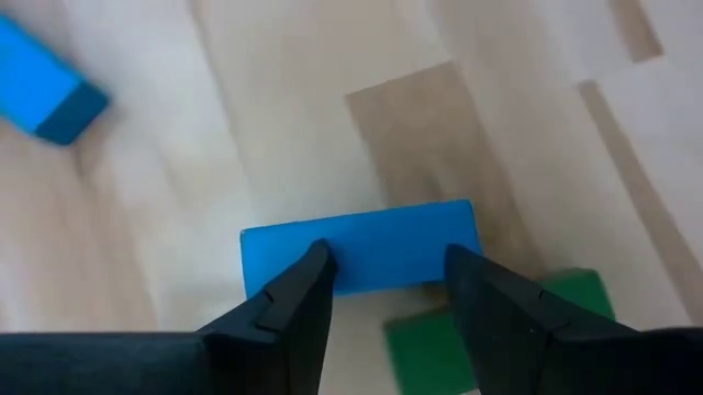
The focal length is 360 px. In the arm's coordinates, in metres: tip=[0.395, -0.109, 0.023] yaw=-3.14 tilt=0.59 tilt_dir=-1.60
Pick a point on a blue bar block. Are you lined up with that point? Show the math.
Blue bar block: at (363, 244)
Spot straight below the gripper: (387, 263)
Gap right in the picture ~ -0.008 m
Gap up in the picture ~ 0.005 m
Picture right, in the arm's axes = (cos(yaw), sin(yaw)) = (cos(-3.14), sin(-3.14)) = (-1.000, -0.002)
Picture up, in the arm's axes = (-sin(yaw), cos(yaw)) = (0.002, -1.000)
Move = gap right * picture right + gap up * picture up = -0.008 * (-1.000, -0.002) + 0.005 * (0.002, -1.000) = (0.008, -0.005) m
Target = tip + move = (0.395, -0.109) + (0.008, -0.005) = (0.403, -0.114) m
Length of the move = sqrt(0.008**2 + (-0.005)**2) = 0.009 m
Lined up (within 0.02 m)? 0.009 < 0.02, so yes
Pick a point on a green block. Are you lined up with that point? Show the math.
Green block: at (586, 290)
Spot straight below the gripper: (387, 263)
Gap right in the picture ~ 0.064 m
Gap up in the picture ~ -0.009 m
Picture right, in the arm's axes = (cos(yaw), sin(yaw)) = (cos(-3.14), sin(-3.14)) = (-1.000, -0.002)
Picture up, in the arm's axes = (-sin(yaw), cos(yaw)) = (0.002, -1.000)
Move = gap right * picture right + gap up * picture up = 0.064 * (-1.000, -0.002) + (-0.009) * (0.002, -1.000) = (-0.064, 0.009) m
Target = tip + move = (0.395, -0.109) + (-0.064, 0.009) = (0.331, -0.100) m
Length of the move = sqrt((-0.064)**2 + 0.009**2) = 0.065 m
Lined up (within 0.02 m)? 0.065 >= 0.02, so no
